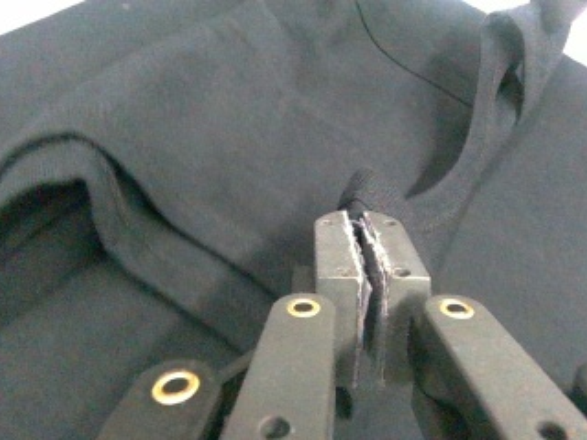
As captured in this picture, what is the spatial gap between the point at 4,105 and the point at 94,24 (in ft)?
0.220

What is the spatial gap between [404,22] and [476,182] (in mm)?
132

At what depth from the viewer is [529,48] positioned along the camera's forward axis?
0.189 metres

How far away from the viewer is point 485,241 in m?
0.174

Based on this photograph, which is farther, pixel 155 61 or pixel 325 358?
pixel 155 61

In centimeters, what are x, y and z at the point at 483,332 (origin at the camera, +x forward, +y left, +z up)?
(6.5, -3.2, -1.9)

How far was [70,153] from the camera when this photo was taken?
120 mm

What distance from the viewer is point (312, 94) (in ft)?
0.686

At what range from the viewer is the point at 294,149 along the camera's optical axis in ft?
0.615

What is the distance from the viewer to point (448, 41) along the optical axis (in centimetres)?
25.6

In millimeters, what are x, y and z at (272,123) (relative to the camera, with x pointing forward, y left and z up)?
(194, 10, 47)

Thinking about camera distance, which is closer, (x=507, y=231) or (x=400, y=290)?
(x=400, y=290)

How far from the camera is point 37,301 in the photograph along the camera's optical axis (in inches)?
5.41

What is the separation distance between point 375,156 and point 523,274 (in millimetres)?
86

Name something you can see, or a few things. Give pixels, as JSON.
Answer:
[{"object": "black cloth", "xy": [369, 195]}]

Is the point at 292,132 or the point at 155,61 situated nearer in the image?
the point at 155,61

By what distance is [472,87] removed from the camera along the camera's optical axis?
23.1cm

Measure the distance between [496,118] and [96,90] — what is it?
183 mm
